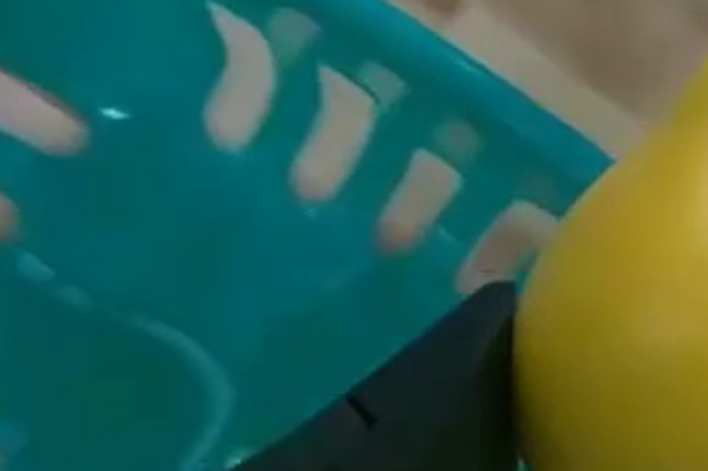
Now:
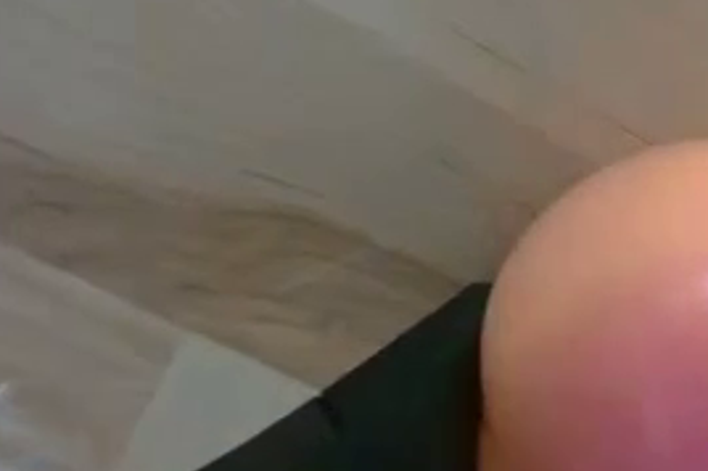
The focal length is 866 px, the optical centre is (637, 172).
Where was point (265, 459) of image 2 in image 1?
on the gripper
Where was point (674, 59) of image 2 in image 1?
out of view
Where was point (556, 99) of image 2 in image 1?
out of view
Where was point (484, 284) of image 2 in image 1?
on the gripper
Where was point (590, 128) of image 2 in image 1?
out of view
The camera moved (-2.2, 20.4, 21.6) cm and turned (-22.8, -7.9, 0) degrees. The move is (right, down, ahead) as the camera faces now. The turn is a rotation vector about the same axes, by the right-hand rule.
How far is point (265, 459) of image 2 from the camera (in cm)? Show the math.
Same point in image 1: it moves with the camera, so can't triangulate
Estimated depth ≈ 6.5 cm
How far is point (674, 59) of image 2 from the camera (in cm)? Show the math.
Same point in image 1: out of view, so can't triangulate
Estimated depth ≈ 10.7 cm
